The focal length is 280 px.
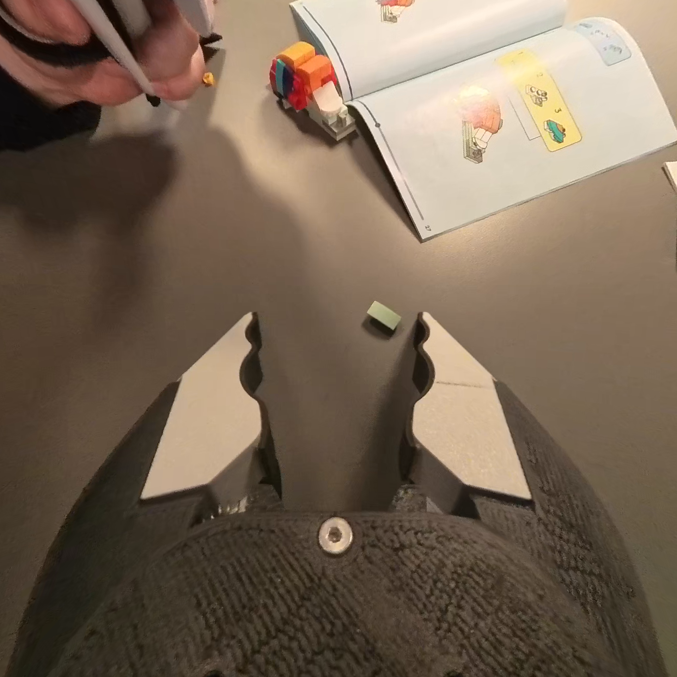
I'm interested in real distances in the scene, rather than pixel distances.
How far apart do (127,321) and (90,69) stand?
13.3 cm

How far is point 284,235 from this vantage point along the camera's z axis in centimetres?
17.4

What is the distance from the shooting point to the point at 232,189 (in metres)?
0.186

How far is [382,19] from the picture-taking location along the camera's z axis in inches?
8.07

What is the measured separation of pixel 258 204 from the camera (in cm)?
18.1

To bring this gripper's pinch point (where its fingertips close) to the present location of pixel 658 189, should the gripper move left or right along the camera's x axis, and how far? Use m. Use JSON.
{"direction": "right", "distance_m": 0.186}

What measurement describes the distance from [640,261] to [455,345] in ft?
0.444

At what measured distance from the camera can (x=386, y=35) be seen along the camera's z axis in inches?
7.82

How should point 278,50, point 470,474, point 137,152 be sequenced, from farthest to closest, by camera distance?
point 278,50 > point 137,152 > point 470,474

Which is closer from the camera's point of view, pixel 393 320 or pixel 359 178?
pixel 393 320

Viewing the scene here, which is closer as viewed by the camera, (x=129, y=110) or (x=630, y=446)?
(x=630, y=446)

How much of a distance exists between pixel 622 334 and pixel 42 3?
0.271 meters

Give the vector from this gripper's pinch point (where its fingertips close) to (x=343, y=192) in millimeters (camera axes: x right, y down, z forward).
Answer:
(4, -79, 26)

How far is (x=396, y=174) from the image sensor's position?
17.1cm

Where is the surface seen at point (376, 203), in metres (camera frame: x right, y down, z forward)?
(0.024, -0.083, 0.176)

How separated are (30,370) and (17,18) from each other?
155 mm

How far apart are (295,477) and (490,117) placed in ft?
0.771

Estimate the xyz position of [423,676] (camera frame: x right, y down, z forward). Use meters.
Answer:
(0.011, 0.044, 0.037)

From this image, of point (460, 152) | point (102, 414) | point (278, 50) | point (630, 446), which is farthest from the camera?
point (278, 50)

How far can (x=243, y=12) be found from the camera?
0.779ft

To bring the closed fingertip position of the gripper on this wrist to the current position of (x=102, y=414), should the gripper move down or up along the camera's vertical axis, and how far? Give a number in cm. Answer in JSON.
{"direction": "down", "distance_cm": 5.3}

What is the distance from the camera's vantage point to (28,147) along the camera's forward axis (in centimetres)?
20.6

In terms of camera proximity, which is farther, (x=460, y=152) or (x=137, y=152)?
(x=137, y=152)

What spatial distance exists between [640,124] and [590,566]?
25.2 cm

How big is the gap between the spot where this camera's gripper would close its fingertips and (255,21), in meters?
0.268

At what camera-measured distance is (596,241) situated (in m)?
0.159

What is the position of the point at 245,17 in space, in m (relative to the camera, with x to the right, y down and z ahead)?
(-0.077, -0.266, 0.235)
